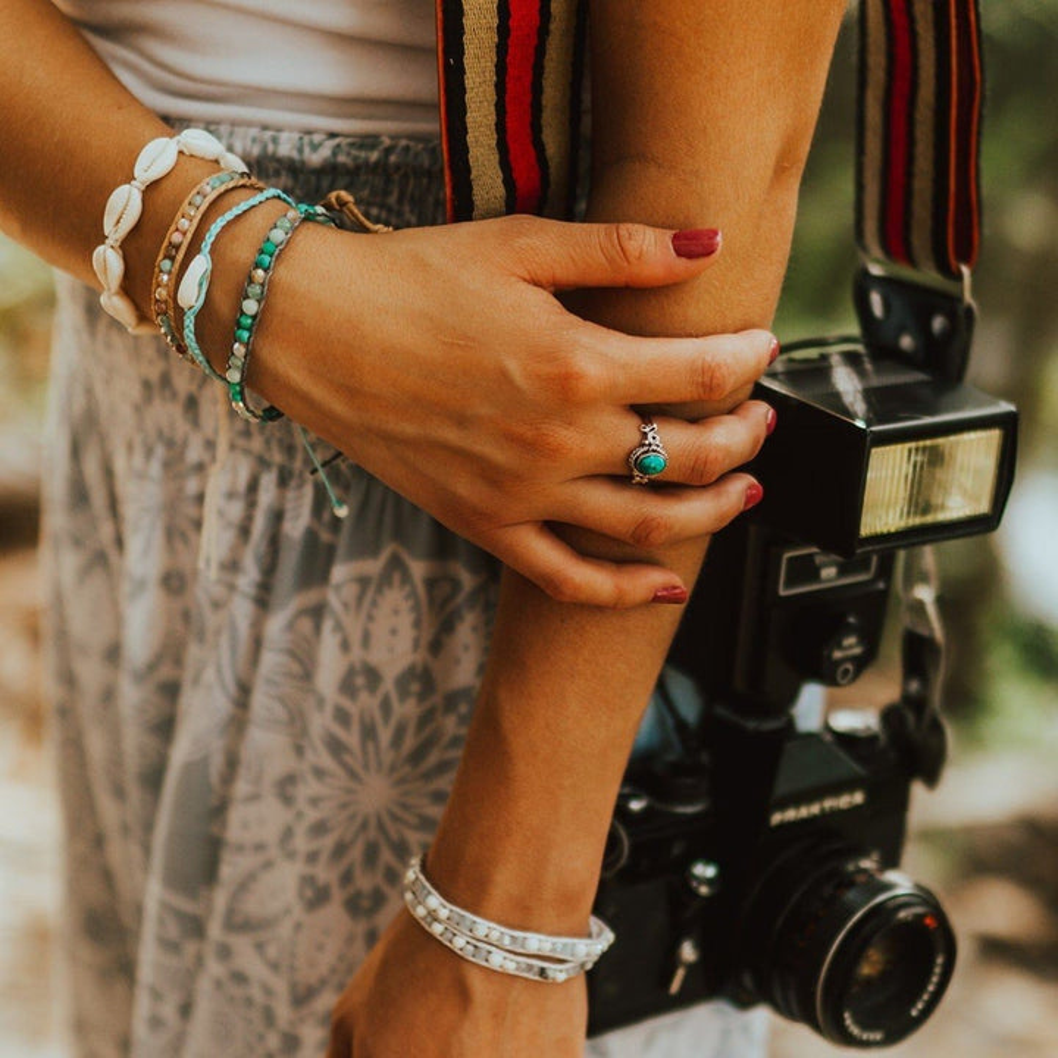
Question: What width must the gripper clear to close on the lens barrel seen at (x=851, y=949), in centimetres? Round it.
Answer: 6cm

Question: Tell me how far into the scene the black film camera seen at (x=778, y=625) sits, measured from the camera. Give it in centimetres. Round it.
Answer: 66cm

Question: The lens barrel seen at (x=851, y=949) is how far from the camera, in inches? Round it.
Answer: 27in

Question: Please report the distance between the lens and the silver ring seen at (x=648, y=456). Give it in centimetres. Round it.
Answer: 56cm

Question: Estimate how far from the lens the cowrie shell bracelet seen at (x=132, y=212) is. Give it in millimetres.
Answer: 595mm

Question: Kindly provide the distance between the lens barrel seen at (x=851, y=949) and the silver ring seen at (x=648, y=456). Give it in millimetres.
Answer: 207mm

